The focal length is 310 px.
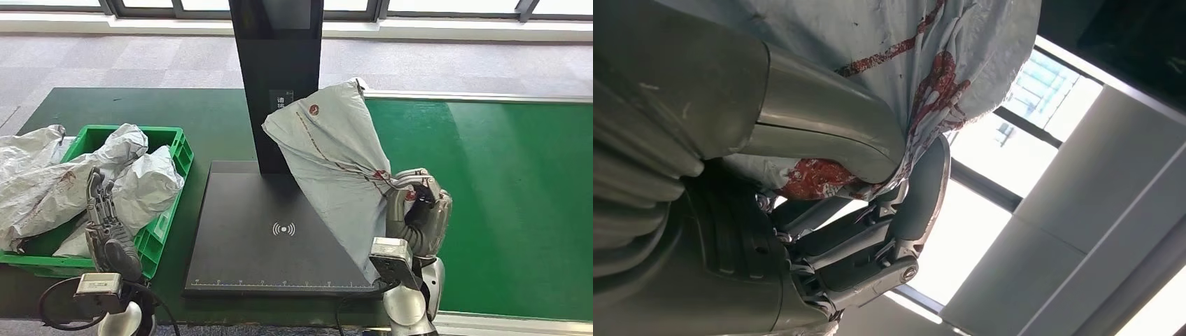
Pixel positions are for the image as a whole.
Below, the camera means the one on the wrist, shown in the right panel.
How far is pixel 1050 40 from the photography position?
0.977 ft

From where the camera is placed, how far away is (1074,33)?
0.29 meters

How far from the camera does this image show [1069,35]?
0.957 feet

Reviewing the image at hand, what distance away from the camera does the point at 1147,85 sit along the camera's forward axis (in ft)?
0.96

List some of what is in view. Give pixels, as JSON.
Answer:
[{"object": "parcel", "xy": [894, 49]}]

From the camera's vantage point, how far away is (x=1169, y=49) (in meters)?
0.28

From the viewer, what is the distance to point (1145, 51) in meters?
0.28
